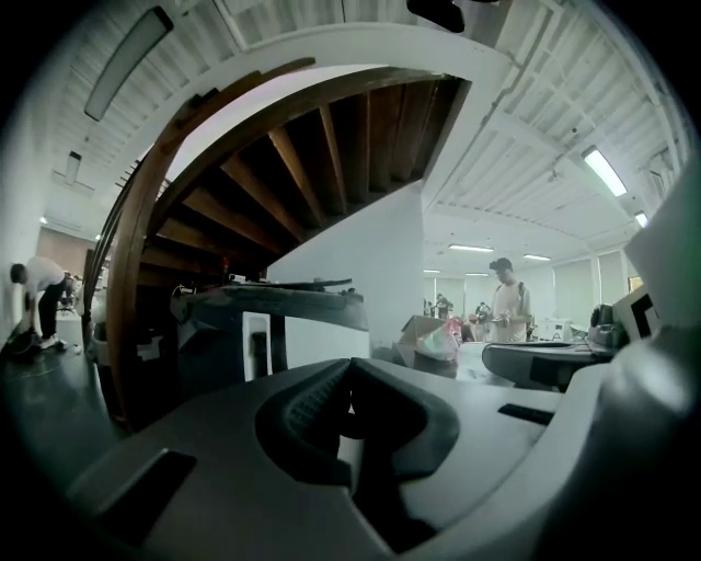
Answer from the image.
the wooden stair near (275,144) distance from viewpoint:
67.1 cm
